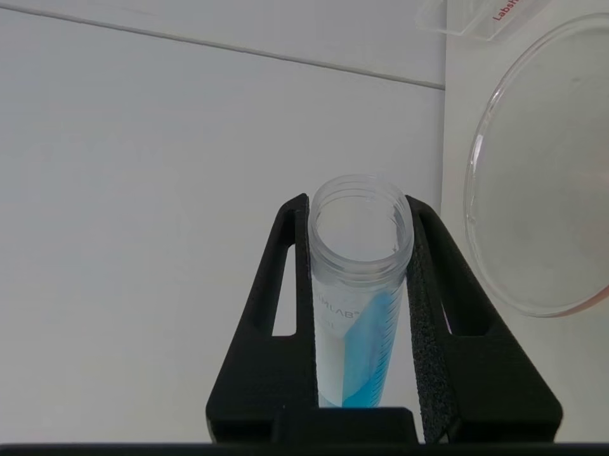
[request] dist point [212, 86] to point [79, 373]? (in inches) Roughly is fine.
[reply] 10
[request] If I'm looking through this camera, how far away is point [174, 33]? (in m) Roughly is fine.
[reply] 0.37
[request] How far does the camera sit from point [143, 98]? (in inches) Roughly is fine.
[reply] 14
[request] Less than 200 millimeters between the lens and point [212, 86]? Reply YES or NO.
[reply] NO
